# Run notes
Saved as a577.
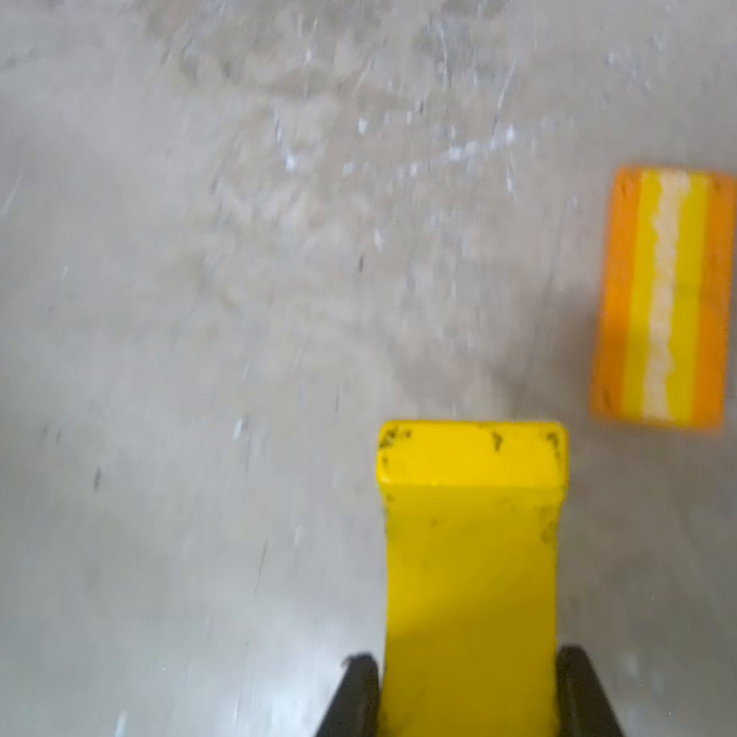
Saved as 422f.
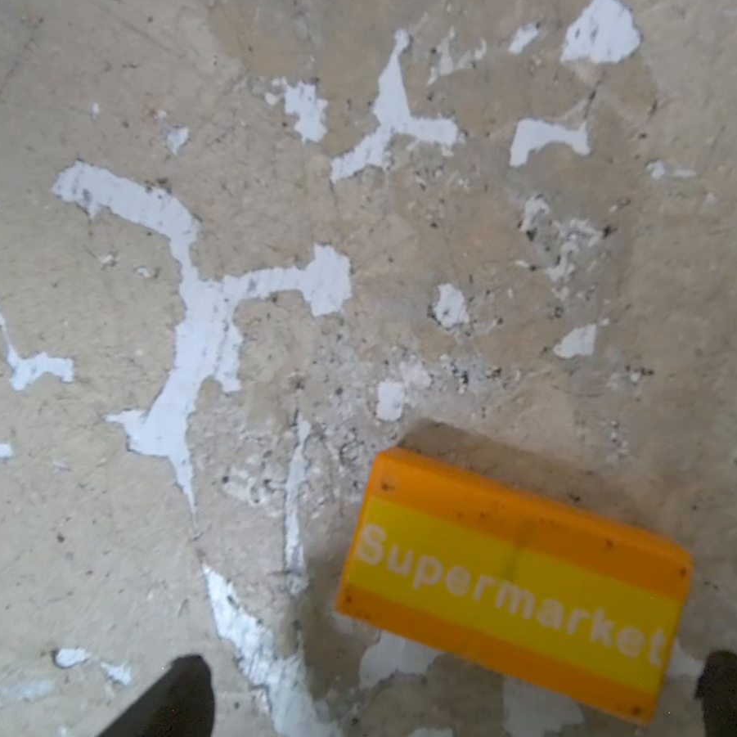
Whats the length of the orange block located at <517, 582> 2.3 inches.
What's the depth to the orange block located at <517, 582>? 3.8 inches.
